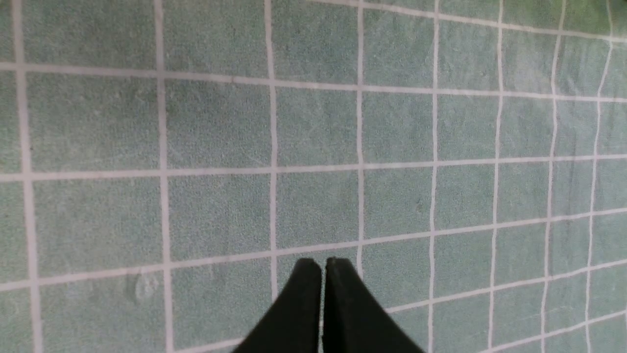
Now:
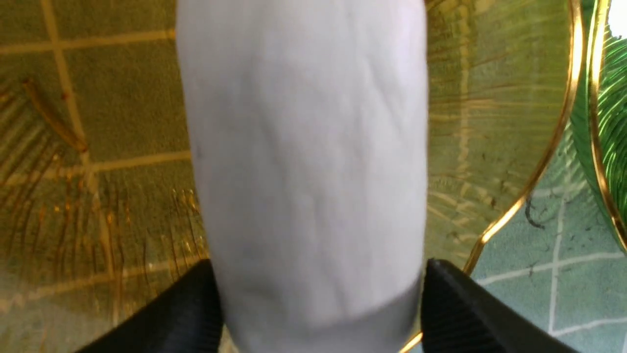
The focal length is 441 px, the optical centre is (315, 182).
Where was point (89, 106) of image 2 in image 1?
out of view
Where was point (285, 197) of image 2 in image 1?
out of view
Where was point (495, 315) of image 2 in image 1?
on the gripper
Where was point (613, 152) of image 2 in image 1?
out of view
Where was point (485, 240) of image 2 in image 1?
out of view
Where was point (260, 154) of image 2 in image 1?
out of view
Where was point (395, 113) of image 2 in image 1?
out of view
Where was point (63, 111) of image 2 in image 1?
out of view
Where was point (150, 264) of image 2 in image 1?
out of view
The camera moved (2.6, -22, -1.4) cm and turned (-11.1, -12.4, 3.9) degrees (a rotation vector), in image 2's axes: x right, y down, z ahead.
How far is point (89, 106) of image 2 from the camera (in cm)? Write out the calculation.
Same point in image 1: out of view, so can't triangulate
Depth: about 14.6 cm
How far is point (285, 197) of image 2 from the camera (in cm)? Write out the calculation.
Same point in image 1: out of view, so can't triangulate
Depth: about 8.3 cm
